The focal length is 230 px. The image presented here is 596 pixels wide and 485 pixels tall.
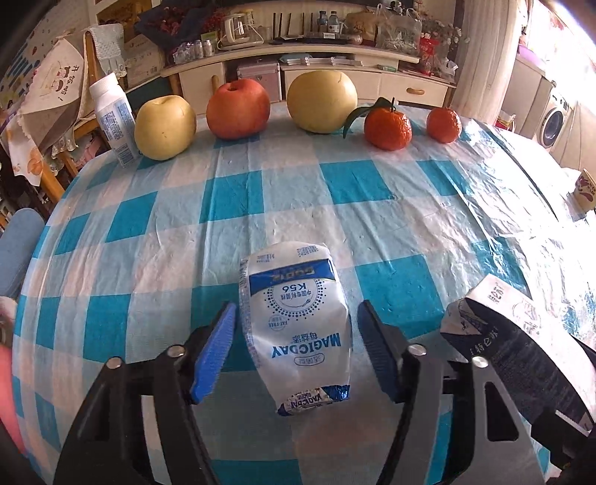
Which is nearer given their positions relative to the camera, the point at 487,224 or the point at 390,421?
the point at 390,421

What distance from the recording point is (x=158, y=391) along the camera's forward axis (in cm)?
5.0

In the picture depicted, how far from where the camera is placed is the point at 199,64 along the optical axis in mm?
794

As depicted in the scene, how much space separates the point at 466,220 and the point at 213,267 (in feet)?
0.724

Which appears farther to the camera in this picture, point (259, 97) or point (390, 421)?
point (259, 97)

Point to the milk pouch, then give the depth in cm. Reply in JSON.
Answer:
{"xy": [298, 321], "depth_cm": 10.7}

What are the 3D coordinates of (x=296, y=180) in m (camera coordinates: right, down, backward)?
(-0.003, -0.059, -0.199)

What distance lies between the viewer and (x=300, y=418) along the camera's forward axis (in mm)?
99

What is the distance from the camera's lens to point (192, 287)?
5.64 inches

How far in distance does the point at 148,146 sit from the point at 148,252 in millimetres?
133

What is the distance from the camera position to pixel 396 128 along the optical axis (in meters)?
0.203

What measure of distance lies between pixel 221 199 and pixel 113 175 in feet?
0.678

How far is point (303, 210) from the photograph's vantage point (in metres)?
0.179

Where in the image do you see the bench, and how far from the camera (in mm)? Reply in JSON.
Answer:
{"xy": [373, 208], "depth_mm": 180}

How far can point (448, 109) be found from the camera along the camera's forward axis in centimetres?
21.9

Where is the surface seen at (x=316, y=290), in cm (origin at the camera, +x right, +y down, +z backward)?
(0.9, 2.2, -11.6)

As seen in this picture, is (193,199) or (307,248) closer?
(307,248)

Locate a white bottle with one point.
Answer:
[114,119]

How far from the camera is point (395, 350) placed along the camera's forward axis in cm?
7.4

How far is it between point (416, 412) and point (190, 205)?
0.209 m
